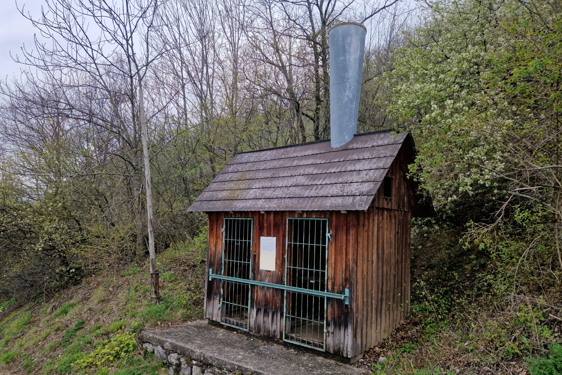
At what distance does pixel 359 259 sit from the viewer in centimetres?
526

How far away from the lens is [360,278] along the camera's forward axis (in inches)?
207

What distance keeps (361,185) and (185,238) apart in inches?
411

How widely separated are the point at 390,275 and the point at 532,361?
7.91ft

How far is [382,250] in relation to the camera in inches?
229

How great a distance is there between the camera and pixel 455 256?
26.2 feet

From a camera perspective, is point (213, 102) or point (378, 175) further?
point (213, 102)

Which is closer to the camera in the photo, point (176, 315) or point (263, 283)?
point (263, 283)

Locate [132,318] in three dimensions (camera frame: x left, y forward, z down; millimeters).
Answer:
(3603, 8047, 3187)

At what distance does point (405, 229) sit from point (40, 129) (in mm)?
12631

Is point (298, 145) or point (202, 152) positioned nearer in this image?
point (298, 145)

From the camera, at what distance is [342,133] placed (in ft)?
21.3

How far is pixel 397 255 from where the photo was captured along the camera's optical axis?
248 inches

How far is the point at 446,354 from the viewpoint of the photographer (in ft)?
15.3

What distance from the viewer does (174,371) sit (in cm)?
602

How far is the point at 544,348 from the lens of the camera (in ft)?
13.3

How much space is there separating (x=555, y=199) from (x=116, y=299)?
10379 mm

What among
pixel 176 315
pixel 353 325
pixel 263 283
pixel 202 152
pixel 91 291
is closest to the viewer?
pixel 353 325

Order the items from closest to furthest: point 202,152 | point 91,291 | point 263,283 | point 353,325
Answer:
point 353,325, point 263,283, point 91,291, point 202,152

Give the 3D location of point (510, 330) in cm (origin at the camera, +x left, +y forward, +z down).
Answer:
(-313, 452, 196)

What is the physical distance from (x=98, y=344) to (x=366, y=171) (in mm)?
7156

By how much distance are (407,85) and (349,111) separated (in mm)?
2661

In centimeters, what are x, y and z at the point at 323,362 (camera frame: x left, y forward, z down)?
(-67, 516, 273)
